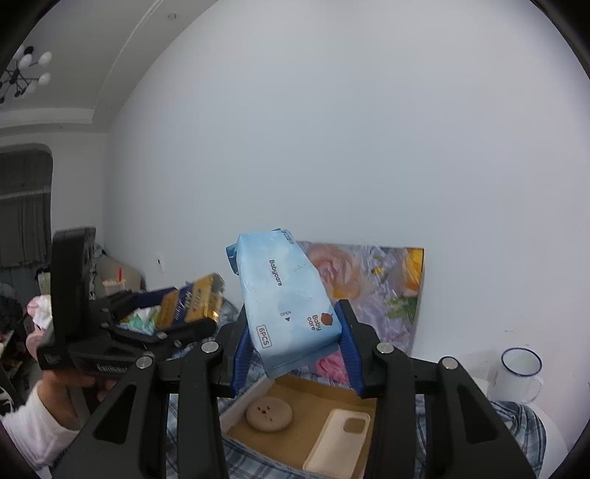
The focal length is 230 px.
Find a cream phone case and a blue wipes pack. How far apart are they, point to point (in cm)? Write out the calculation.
Cream phone case: at (335, 434), depth ≈ 27.5 cm
Blue wipes pack: at (294, 325), depth ≈ 9.4 cm
Difference in the image plane ≈ 28.7 cm
Depth difference = 27.5 − 9.4 = 18.1 cm
Total distance = √(difference in the image plane² + depth difference²) = √(28.7² + 18.1²) = 33.9 cm
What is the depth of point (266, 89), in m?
0.558
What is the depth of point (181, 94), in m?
0.798
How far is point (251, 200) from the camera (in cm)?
63.5
